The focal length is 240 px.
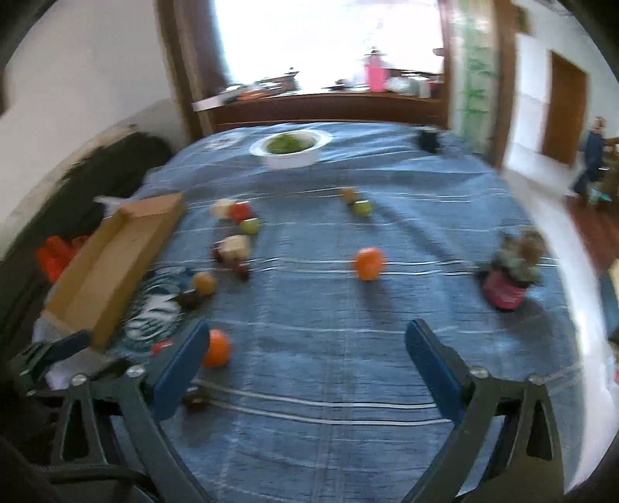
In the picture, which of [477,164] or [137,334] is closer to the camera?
[137,334]

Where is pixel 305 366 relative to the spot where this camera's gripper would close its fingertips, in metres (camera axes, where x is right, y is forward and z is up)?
(-0.002, 0.054, -0.056)

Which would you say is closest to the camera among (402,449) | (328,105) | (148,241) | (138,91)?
(402,449)

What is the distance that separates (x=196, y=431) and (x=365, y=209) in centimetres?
31.5

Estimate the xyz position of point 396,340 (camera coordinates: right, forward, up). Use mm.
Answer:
(78, 187, -74)

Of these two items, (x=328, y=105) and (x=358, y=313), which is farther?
(x=328, y=105)

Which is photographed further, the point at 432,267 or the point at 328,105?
the point at 328,105

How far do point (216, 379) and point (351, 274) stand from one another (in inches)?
6.68

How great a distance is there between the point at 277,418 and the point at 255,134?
0.706 metres

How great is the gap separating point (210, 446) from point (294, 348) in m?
0.117

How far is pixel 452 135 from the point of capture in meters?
0.497

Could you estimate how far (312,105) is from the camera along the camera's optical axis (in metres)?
0.785

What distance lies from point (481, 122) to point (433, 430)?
101.9 centimetres

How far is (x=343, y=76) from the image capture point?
83.7cm

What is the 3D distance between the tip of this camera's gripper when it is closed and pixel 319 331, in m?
0.084

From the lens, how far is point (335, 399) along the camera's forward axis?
159mm

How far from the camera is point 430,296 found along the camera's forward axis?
211 millimetres

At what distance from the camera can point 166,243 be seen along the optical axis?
0.336 m

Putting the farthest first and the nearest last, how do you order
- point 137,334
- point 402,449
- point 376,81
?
point 376,81, point 137,334, point 402,449

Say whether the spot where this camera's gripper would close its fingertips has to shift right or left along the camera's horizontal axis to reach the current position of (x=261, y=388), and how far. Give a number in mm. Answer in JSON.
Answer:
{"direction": "left", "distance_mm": 38}

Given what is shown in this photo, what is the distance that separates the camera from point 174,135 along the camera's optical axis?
1338 mm

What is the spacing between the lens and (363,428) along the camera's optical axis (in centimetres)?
13.8

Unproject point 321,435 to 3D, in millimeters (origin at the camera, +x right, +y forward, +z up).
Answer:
(11, 138, -133)

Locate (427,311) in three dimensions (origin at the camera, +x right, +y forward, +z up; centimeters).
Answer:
(11.5, 20.1, -5.3)

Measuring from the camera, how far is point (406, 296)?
0.713ft

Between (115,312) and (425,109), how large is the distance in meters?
0.949

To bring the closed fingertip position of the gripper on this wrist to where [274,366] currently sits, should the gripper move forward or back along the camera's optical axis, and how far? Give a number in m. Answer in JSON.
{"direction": "forward", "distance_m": 0.057}
